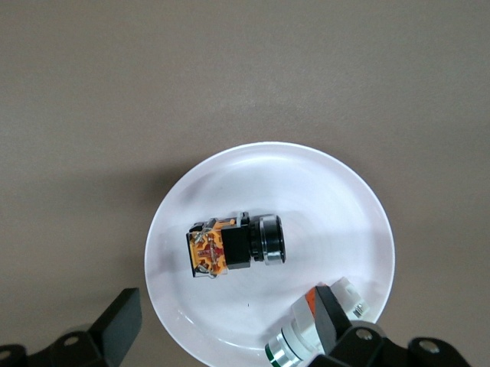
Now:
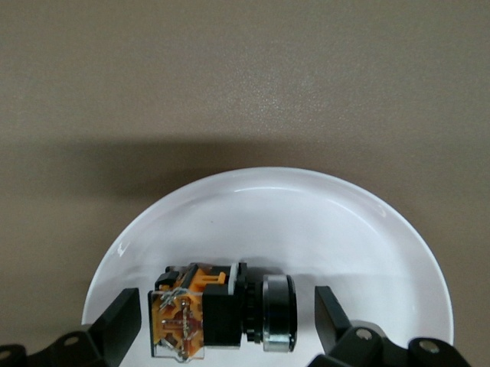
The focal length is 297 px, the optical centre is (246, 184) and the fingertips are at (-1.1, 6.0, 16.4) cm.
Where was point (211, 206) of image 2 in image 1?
[219, 176]
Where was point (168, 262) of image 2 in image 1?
[194, 221]
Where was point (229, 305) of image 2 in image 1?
[238, 235]
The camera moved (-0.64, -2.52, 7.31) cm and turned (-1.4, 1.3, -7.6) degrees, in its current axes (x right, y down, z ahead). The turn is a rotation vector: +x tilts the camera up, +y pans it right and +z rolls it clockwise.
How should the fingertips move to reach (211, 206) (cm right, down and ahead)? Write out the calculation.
In image 1: (219, 176)
Lens distortion: small
With the camera's turn undone = (219, 176) rotated by (1.4, -1.3, 7.6) degrees = (214, 165)
Shift in y = 165 - 206 = -41 px
Pixels from centre = 165 - 184 = -19 px
Depth = (focal length * move down - pixels from centre * move ahead) / shift = (297 * (-2.52) - (-19) * 7.31) / (-41) = (-748.44 - (-138.89)) / (-41) = -609.55 / (-41) = 14.9 cm
Right of the camera = (x - centre x) * depth / focal length = (211 - 246) * 14.9 / 297 = -1.8 cm
Down from the camera = (y - centre y) * depth / focal length = (206 - 184) * 14.9 / 297 = 1.1 cm
From the fingertips = (right, down, depth) - fingertips = (-1.8, 1.1, 14.9) - (-1.1, 6.0, 16.4) = (-0.7, -4.9, -1.5) cm
Between the fingers? no
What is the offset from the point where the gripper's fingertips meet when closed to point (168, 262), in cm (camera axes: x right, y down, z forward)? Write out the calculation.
In image 1: (194, 221)
Lens distortion: small
With the camera's turn undone = (194, 221) rotated by (1.4, -1.3, 7.6) degrees = (183, 206)
Shift in y = 206 - 262 = -56 px
Pixels from centre = 206 - 184 = 22 px
Depth = (focal length * move down - pixels from centre * move ahead) / shift = (297 * (-2.52) - 22 * 7.31) / (-56) = (-748.44 - 160.82) / (-56) = -909.26 / (-56) = 16.2 cm
Right of the camera = (x - centre x) * depth / focal length = (168 - 246) * 16.2 / 297 = -4.3 cm
Down from the camera = (y - centre y) * depth / focal length = (262 - 184) * 16.2 / 297 = 4.3 cm
From the fingertips = (right, down, depth) - fingertips = (-4.3, 4.3, 16.2) - (-1.1, 6.0, 16.4) = (-3.2, -1.7, -0.2) cm
Between the fingers? maybe
